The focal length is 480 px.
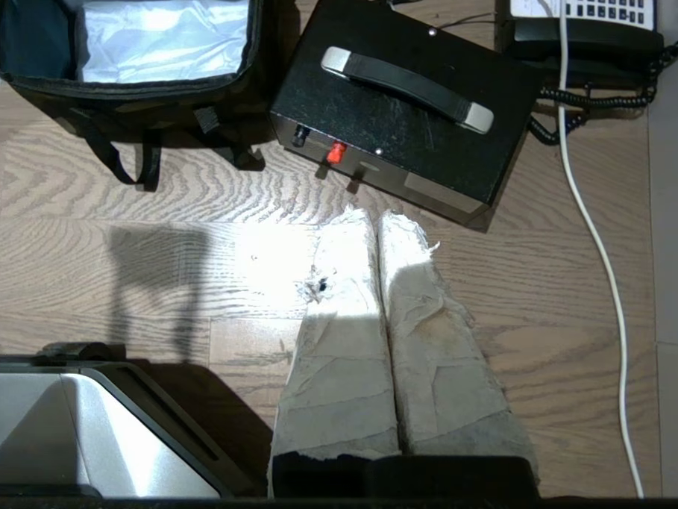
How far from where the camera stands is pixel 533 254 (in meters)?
0.663

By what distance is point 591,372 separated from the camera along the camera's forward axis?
0.653 meters

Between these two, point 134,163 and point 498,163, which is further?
point 134,163

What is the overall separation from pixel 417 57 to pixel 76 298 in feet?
1.813

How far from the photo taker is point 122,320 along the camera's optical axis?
2.181 feet

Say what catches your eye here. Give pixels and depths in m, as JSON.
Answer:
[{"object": "bag", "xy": [151, 104], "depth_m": 0.548}, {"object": "case", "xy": [405, 126], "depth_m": 0.539}]

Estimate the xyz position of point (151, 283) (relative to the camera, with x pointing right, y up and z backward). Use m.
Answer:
(-0.263, -0.040, -0.670)

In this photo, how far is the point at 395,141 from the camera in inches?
21.17

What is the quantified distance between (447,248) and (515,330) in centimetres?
14.4

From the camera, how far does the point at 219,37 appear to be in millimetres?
703

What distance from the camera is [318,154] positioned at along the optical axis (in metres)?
0.636

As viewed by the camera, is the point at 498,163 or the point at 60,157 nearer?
the point at 498,163

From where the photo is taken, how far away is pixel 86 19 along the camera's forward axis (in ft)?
2.307

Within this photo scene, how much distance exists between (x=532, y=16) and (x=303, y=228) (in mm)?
422

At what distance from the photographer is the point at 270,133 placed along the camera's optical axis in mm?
688

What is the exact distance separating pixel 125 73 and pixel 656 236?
782mm

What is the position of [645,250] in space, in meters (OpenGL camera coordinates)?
(0.421, 0.006, -0.662)
